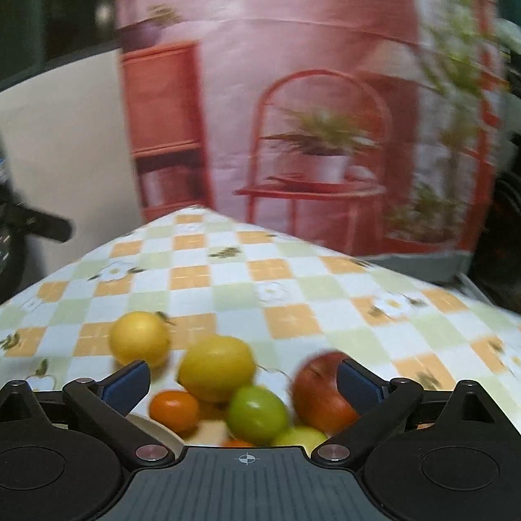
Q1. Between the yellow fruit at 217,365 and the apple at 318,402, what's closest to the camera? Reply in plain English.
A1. the apple

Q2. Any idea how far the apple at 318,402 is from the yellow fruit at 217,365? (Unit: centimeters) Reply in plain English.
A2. They're about 8.1 centimeters apart.

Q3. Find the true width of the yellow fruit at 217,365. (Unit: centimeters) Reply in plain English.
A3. Somewhere near 5.8 centimeters.

